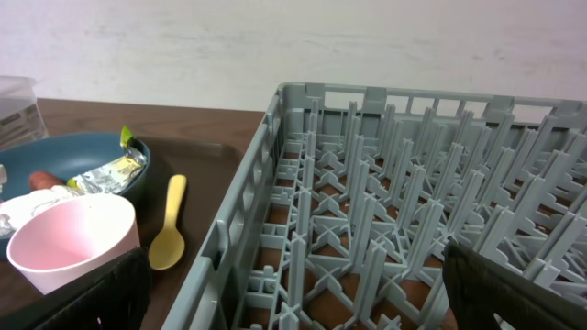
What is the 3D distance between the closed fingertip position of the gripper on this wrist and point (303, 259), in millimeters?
116

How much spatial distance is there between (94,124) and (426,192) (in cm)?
57.9

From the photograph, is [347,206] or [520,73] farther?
[520,73]

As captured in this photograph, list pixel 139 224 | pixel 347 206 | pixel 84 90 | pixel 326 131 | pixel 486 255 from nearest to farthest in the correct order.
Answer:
pixel 486 255 → pixel 139 224 → pixel 347 206 → pixel 326 131 → pixel 84 90

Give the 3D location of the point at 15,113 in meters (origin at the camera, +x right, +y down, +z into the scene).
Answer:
(-0.397, -0.072, 0.425)

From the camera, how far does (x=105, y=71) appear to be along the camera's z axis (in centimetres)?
60.6

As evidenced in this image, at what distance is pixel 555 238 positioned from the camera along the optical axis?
0.980 ft

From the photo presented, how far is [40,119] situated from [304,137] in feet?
1.393

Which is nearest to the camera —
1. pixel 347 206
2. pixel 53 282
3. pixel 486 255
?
pixel 53 282

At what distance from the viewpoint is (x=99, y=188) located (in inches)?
13.80

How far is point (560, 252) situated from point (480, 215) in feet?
0.238

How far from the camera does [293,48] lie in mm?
550

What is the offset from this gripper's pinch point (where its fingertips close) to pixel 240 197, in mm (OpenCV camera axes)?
(-39, -8, 142)

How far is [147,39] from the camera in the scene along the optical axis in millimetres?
566

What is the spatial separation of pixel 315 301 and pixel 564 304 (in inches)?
8.59

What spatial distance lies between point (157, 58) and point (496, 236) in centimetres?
61.1

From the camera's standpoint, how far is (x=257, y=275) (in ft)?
0.868

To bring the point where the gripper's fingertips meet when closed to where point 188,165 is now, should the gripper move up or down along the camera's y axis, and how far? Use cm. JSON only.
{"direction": "up", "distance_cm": 3.2}

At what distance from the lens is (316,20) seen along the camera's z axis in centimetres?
52.2

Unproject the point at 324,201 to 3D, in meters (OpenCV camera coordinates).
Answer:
(0.039, 0.043, 0.343)

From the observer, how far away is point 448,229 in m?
0.314

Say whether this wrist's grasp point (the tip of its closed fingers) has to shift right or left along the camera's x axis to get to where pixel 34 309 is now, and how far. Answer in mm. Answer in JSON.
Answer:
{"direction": "left", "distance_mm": 51}

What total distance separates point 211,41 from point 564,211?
586 mm

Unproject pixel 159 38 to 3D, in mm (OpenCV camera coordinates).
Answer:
(-250, -239, 562)

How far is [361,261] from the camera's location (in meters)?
0.274

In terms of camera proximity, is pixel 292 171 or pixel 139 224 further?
pixel 292 171

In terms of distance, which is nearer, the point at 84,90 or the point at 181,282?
the point at 181,282
